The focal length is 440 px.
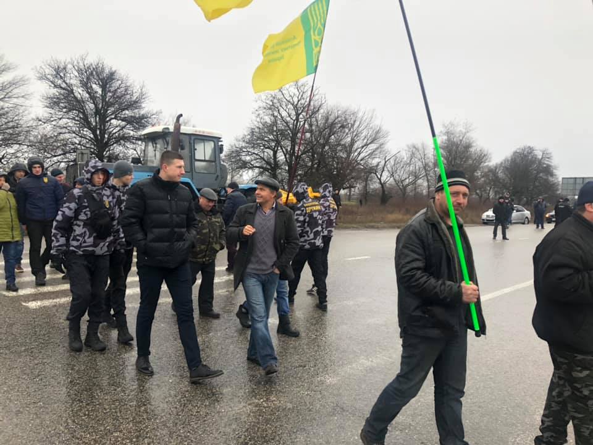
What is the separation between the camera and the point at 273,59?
4703mm

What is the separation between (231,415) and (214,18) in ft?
11.3

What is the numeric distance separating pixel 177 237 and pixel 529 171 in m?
72.7

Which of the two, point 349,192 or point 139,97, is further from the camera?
point 349,192

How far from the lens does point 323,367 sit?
425 cm

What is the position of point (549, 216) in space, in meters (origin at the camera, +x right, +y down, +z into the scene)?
(21.06, -0.54, 36.62)

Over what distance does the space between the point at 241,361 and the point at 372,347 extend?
149 centimetres

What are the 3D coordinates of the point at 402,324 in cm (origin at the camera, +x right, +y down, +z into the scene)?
(65, 62, 269)

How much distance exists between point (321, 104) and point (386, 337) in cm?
3276

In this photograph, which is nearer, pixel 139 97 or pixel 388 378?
pixel 388 378

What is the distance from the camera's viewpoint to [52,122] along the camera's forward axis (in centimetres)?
3509

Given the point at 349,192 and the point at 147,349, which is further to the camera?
the point at 349,192

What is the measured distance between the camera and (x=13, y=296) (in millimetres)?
6492

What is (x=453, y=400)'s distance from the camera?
8.66 ft

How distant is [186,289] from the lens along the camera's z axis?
12.8 ft

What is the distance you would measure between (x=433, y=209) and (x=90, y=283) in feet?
11.9

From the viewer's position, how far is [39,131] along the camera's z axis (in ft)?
115

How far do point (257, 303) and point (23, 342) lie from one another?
8.71ft

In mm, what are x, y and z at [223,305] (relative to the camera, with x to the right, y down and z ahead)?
(-1080, 1217, 6492)

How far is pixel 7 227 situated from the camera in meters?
6.99

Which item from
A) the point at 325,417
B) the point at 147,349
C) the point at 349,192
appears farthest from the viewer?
the point at 349,192

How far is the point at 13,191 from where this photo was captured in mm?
8086

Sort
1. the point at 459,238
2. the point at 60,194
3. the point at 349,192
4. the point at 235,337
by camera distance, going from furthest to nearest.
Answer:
the point at 349,192
the point at 60,194
the point at 235,337
the point at 459,238
